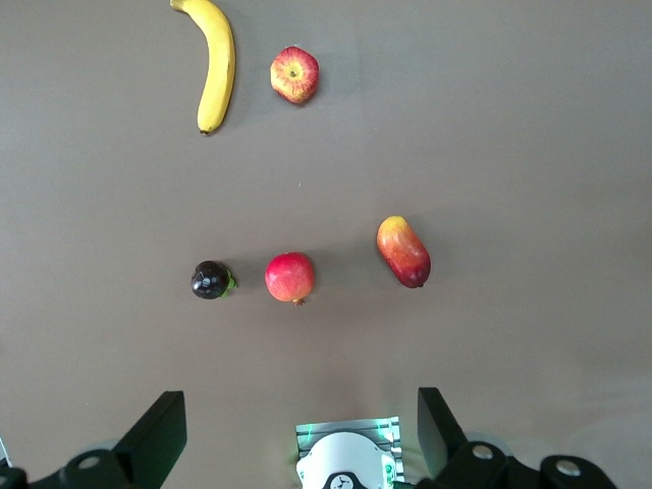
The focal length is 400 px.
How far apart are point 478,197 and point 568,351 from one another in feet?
1.096

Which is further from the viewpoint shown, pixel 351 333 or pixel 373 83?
pixel 351 333

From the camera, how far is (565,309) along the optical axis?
0.676m

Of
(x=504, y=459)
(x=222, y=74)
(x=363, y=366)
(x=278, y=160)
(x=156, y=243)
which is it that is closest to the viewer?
(x=504, y=459)

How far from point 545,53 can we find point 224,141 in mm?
495

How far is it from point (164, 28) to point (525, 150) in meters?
0.573

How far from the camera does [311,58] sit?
1.799 ft

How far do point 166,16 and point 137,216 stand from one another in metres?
0.309

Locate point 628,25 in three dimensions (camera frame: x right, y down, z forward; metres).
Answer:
(0.421, -0.314, 0.554)

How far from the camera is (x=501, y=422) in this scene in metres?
0.740

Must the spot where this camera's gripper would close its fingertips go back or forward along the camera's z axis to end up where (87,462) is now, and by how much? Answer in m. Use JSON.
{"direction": "back", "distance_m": 0.062}

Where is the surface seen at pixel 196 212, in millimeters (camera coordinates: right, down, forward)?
(-220, -60, 651)

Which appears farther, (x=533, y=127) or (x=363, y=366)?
(x=363, y=366)

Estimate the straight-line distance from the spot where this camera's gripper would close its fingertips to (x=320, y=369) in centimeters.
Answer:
58.0

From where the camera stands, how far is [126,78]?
0.597m

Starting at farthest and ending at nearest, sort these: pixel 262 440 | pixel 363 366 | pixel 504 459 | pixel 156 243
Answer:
pixel 262 440
pixel 363 366
pixel 156 243
pixel 504 459

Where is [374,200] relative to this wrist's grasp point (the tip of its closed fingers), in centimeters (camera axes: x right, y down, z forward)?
(8.3, -14.1, 47.2)

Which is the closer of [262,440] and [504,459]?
[504,459]

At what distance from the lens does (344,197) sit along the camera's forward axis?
63.7cm

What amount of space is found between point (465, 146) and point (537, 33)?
0.181 metres

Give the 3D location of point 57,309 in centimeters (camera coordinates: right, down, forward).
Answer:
(-49.0, 10.9, 70.6)

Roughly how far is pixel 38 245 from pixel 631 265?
3.297 ft

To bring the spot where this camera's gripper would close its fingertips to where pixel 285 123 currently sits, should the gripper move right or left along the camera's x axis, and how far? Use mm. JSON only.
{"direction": "left", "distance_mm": 57}

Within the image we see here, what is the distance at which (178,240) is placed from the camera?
0.665 m

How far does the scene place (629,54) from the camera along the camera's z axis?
1.851 ft

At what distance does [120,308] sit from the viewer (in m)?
0.702

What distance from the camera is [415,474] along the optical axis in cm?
77.3
